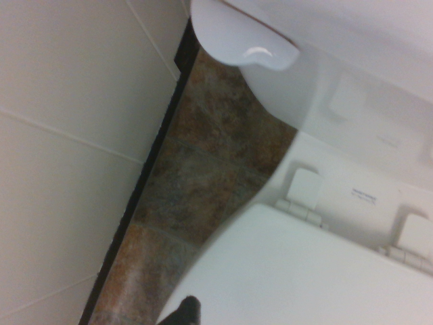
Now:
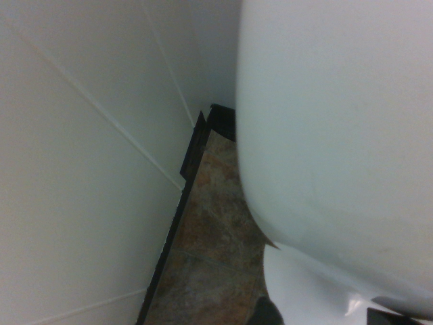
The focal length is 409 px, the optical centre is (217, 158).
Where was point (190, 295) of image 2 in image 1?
[181, 178]
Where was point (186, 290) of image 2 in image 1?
[178, 174]
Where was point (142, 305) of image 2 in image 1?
[138, 178]
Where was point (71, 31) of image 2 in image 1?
out of view
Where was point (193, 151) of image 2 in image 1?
[188, 44]
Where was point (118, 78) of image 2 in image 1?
out of view
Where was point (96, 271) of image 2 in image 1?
[96, 116]
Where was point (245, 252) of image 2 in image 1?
[232, 145]
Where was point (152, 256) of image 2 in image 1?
[148, 133]
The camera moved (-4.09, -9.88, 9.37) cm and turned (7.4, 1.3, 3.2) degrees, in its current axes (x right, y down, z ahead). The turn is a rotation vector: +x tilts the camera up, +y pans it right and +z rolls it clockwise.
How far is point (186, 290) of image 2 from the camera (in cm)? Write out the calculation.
Match in image 1: (178, 174)
Lens distortion: small
Without the rotation = (178, 174) rotated by (-7.4, -1.3, -3.2) degrees = (170, 230)
Shift in y = 230 - 290 = -60 px
Pixels from centre = 230 - 158 = 72 px
Depth = (focal length * move down - pixels from centre * move ahead) / shift = (409 * (-9.88) - 72 * 9.37) / (-60) = (-4040.92 - 674.64) / (-60) = -4715.56 / (-60) = 78.6 cm
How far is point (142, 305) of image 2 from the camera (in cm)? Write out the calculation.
Match in image 1: (138, 178)
Lens distortion: small
Without the rotation = (138, 178) rotated by (-7.4, -1.3, -3.2) degrees = (130, 237)
Shift in y = 237 - 305 = -68 px
Pixels from centre = 237 - 158 = 79 px
Depth = (focal length * move down - pixels from centre * move ahead) / shift = (409 * (-9.88) - 79 * 9.37) / (-68) = (-4040.92 - 740.23) / (-68) = -4781.15 / (-68) = 70.3 cm
